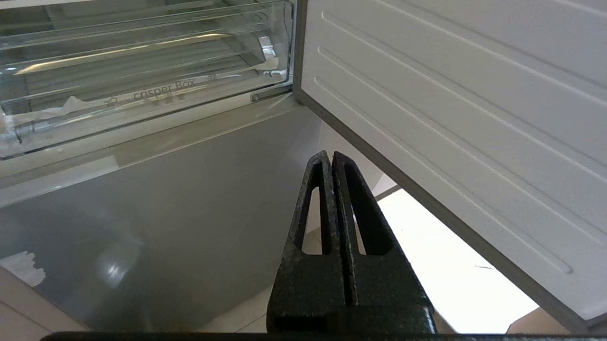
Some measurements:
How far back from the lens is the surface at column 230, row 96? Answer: 57.4 cm.
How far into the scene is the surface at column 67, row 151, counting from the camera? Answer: 46.4 cm.
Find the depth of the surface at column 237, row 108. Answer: 58.9 cm.
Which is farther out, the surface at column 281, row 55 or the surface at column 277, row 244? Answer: The surface at column 277, row 244.
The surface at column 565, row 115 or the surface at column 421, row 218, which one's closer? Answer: The surface at column 565, row 115.
